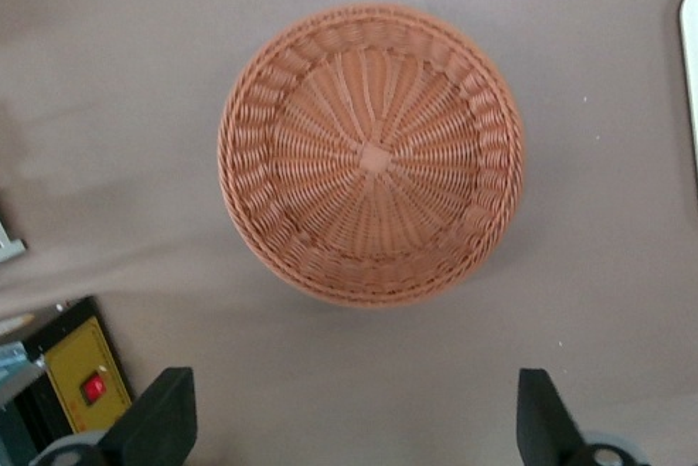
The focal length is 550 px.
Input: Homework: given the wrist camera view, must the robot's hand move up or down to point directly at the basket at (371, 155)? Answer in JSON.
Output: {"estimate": "up"}
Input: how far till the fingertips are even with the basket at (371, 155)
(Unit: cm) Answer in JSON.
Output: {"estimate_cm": 41.3}
